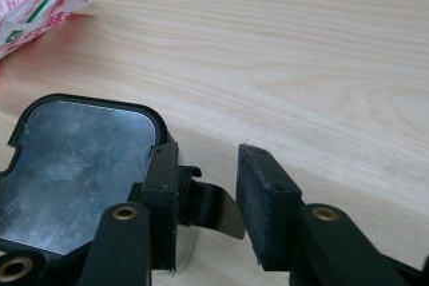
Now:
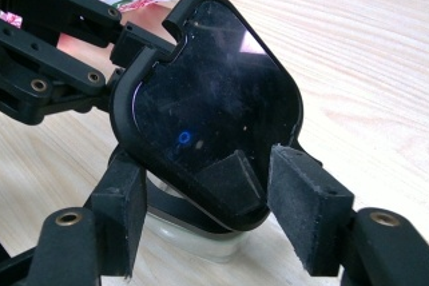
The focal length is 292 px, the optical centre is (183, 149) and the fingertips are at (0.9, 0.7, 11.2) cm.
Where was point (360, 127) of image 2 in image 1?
[293, 92]
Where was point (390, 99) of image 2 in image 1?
[322, 51]
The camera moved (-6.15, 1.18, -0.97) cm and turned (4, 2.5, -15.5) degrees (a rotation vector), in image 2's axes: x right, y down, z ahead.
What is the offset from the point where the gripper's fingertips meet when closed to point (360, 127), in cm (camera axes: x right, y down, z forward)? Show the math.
Match in image 1: (293, 92)
Lens distortion: small
Corrected for the turn = (293, 92) rotated by (-4, -2.5, 15.5) degrees = (286, 142)
Disparity in x = 286 - 360 = -74 px
Pixels from centre = 286 - 183 = 103 px
Depth = (focal length · move right - pixels from centre · move ahead) / disparity = (292 · (-6.15) - 103 · (-0.97)) / (-74) = (-1795.8 - (-99.91)) / (-74) = -1695.89 / (-74) = 22.9 cm
Right of the camera = (x - centre x) · depth / focal length = (360 - 183) · 22.9 / 292 = 13.9 cm
Down from the camera = (y - centre y) · depth / focal length = (127 - 149) · 22.9 / 292 = -1.7 cm
From the fingertips = (right, down, depth) - fingertips = (13.9, -1.7, 22.9) - (0.9, 0.7, 11.2) = (13.0, -2.4, 11.7) cm
Would closing now pinch that exact spot? no
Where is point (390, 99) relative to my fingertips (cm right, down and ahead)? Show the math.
Match in image 1: (322, 51)
Lens distortion: small
Corrected for the turn = (322, 51) rotated by (-4, -2.5, 15.5) degrees = (322, 112)
Disparity in x = 322 - 390 = -68 px
Pixels from centre = 322 - 183 = 139 px
Depth = (focal length · move right - pixels from centre · move ahead) / disparity = (292 · (-6.15) - 139 · (-0.97)) / (-68) = (-1795.8 - (-134.83)) / (-68) = -1660.97 / (-68) = 24.4 cm
Right of the camera ≈ 17.5 cm
Down from the camera ≈ -4.2 cm
From the fingertips = (right, down, depth) - fingertips = (17.5, -4.2, 24.4) - (0.9, 0.7, 11.2) = (16.6, -4.9, 13.2) cm
Would closing now pinch that exact spot? no
